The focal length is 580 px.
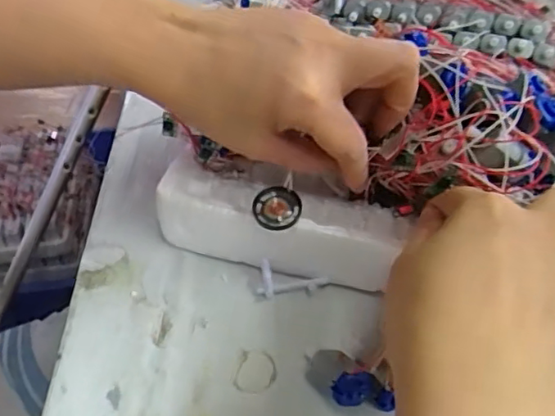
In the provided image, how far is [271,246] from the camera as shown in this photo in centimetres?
31.8

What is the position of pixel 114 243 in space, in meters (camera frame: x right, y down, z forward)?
(-0.098, 0.021, 0.345)

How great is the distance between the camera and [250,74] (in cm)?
26.4

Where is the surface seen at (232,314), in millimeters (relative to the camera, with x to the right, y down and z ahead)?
(-24, 57, 310)

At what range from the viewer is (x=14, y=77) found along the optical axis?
0.30m

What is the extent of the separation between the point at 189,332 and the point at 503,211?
166 mm

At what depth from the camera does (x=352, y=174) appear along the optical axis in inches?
11.84

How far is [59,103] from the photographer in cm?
202.3

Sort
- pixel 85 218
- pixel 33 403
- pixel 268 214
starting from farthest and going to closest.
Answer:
pixel 85 218 > pixel 33 403 > pixel 268 214

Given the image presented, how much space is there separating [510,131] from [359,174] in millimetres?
75

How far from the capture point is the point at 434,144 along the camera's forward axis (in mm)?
290

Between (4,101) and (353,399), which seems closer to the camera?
(353,399)

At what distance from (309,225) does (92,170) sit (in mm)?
856

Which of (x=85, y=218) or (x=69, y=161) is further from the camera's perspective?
(x=85, y=218)

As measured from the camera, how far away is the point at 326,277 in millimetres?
319

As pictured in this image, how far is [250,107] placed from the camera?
0.27 meters

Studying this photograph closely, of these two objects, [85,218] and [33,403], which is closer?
[33,403]

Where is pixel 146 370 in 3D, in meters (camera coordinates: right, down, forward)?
(-0.063, 0.079, 0.278)

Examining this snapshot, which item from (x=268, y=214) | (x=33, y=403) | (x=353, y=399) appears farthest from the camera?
(x=33, y=403)

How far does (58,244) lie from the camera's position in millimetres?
909

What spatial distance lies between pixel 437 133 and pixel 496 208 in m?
0.08

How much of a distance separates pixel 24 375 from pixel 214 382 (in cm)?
53.9

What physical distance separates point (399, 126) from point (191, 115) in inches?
4.22
